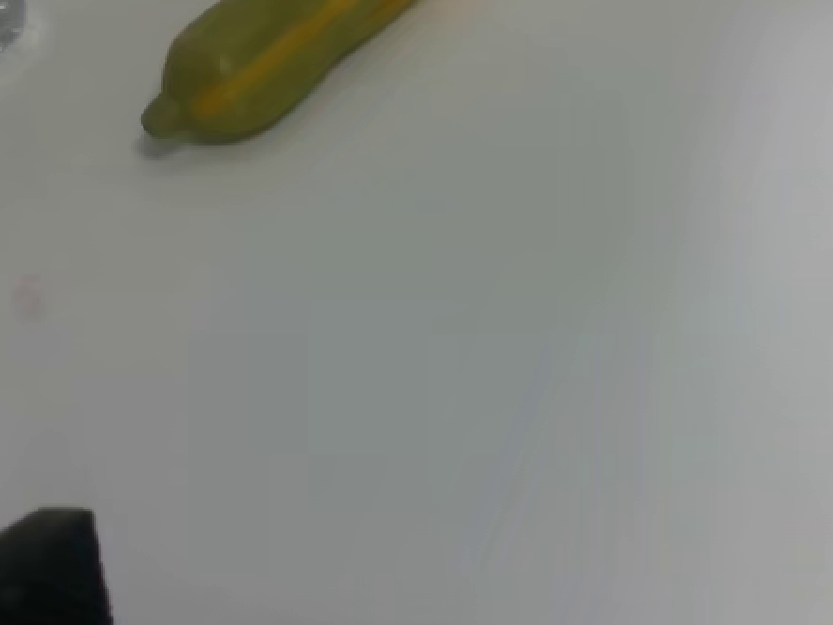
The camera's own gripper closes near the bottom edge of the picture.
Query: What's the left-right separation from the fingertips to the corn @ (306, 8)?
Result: left: 10.6 centimetres
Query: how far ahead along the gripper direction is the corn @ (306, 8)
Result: 40.8 centimetres
